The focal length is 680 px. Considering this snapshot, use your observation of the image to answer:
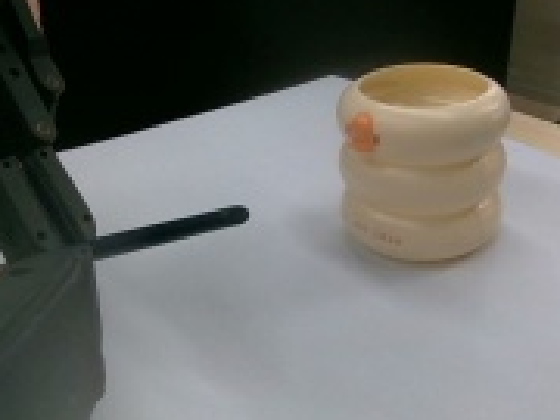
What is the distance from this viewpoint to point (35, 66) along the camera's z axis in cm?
25.7

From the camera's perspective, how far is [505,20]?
1.465 metres

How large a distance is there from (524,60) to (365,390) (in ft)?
5.243

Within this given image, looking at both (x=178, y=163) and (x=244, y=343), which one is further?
(x=178, y=163)

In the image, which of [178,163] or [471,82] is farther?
[178,163]

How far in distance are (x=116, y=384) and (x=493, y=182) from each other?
23.6cm

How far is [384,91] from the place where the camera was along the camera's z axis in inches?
16.85

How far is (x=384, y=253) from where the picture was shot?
408 millimetres

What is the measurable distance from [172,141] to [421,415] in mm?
390

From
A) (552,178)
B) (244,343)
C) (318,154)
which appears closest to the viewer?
(244,343)

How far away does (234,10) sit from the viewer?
1.041 m

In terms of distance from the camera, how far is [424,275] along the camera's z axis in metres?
0.396

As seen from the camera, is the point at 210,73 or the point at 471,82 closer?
the point at 471,82

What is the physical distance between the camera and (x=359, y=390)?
0.319 meters

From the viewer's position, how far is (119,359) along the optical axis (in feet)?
1.171

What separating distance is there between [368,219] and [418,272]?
0.044 metres

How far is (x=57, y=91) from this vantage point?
259 millimetres

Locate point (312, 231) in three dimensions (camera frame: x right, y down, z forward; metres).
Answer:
(0.023, 0.015, 0.452)

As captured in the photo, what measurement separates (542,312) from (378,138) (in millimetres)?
130

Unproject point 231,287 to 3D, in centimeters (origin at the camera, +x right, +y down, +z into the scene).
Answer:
(-2.8, 4.7, 40.4)

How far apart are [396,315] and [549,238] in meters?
0.126

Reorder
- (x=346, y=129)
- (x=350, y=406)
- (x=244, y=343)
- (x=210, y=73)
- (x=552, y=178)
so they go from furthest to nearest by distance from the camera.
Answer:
(x=210, y=73), (x=552, y=178), (x=346, y=129), (x=244, y=343), (x=350, y=406)

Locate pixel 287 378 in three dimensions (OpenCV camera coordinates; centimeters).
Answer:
(0.4, 8.3, 33.1)
